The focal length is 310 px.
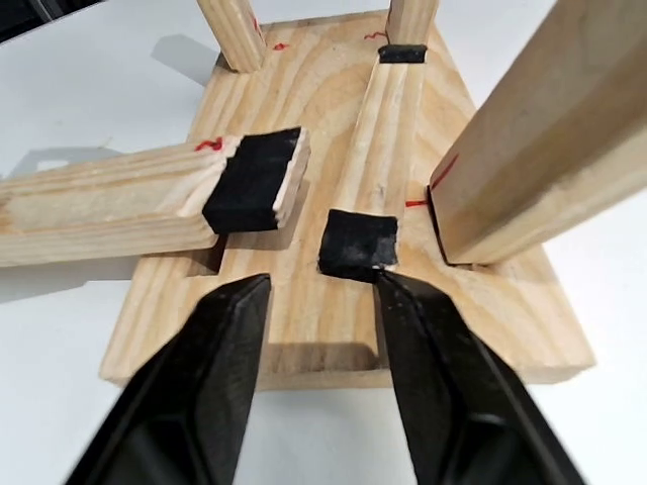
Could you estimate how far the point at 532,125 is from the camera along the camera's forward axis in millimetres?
65

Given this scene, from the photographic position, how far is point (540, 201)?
0.065 m

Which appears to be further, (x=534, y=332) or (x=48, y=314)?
(x=48, y=314)

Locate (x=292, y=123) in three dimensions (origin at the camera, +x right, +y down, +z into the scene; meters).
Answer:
(-0.015, -0.067, 0.150)

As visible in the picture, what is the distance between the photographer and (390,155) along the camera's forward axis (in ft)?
0.425

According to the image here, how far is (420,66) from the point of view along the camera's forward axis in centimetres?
15.8

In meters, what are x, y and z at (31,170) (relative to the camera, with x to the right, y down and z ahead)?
(-0.185, -0.058, 0.193)

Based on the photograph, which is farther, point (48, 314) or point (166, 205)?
point (48, 314)

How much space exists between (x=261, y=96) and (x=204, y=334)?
0.146 metres

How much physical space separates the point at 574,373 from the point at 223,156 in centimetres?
12.8

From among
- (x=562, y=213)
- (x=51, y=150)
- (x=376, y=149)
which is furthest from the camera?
(x=51, y=150)

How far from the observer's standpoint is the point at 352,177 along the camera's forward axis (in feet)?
0.413

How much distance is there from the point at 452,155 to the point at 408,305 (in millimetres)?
56

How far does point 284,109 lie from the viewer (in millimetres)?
157

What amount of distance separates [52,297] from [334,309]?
0.431 feet

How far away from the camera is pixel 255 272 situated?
0.110 m

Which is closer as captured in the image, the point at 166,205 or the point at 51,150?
the point at 166,205

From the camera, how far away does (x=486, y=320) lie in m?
0.092

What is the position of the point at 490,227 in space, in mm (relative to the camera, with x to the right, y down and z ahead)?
(44, -9, 80)

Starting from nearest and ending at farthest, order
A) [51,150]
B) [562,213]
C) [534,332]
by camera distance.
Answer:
[562,213] → [534,332] → [51,150]

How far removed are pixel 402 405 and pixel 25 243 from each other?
139 millimetres

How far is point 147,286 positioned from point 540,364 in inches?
5.02

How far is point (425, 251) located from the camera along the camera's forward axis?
0.106m
